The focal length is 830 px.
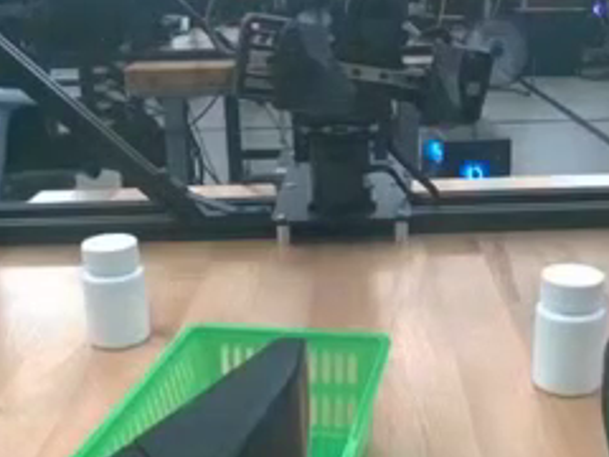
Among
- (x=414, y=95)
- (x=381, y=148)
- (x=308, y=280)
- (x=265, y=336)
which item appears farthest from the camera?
(x=381, y=148)

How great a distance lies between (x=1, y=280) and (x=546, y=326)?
1.536 ft

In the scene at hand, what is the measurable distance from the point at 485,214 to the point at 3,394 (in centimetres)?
45.5

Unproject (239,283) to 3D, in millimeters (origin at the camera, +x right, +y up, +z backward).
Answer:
(-51, -45, -680)

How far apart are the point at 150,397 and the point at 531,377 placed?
0.803 ft

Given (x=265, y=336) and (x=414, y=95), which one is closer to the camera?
(x=265, y=336)

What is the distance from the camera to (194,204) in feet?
2.601

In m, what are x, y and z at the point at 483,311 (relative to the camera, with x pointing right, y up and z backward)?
(0.136, -0.062, -0.606)

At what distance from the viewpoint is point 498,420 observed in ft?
1.495

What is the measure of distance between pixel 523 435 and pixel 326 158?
0.370 meters

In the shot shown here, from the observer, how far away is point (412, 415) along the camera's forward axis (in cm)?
46.8

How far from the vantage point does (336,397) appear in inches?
16.85

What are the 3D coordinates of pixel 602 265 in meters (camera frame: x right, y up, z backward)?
(0.255, -0.031, -0.676)

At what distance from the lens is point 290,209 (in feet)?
2.522

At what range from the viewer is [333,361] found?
425mm

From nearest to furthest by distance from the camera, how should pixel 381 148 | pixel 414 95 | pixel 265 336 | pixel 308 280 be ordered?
pixel 265 336 < pixel 414 95 < pixel 308 280 < pixel 381 148

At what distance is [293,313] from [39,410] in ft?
0.641

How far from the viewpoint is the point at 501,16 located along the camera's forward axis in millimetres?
4772

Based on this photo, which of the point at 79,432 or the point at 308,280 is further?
the point at 308,280

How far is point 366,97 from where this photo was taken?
0.591 m

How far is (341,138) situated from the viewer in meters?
0.742

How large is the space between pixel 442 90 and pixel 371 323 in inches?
6.87
